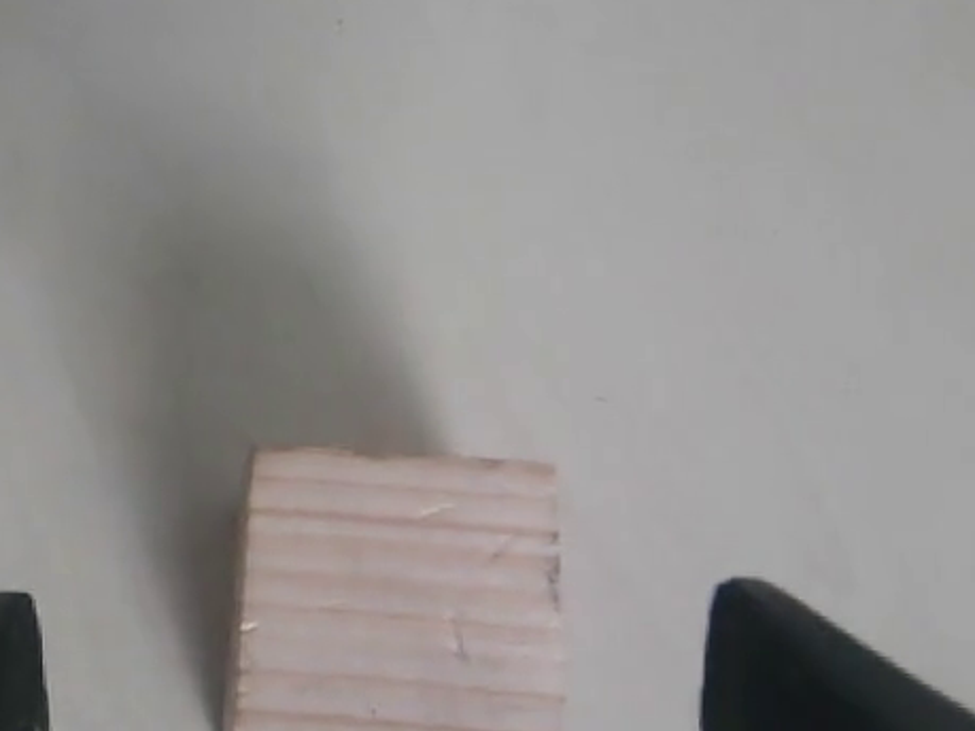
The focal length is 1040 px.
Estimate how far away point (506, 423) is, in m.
0.225
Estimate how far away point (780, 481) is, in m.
0.232
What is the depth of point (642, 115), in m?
0.255
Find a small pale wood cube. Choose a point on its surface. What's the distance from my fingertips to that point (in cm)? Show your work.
Where the fingertips would meet: at (375, 666), depth ~ 12.0 cm
Small pale wood cube: at (400, 630), depth ~ 15.9 cm
Ahead = object depth - fingertip depth = 15.9 - 12.0 = 3.9 cm
Right of the fingertips ~ 0.4 cm
Down from the fingertips ~ 0.6 cm
Distance = sqrt(ahead**2 + right**2 + down**2) = sqrt(3.9**2 + 0.4**2 + 0.6**2) = 4.0 cm
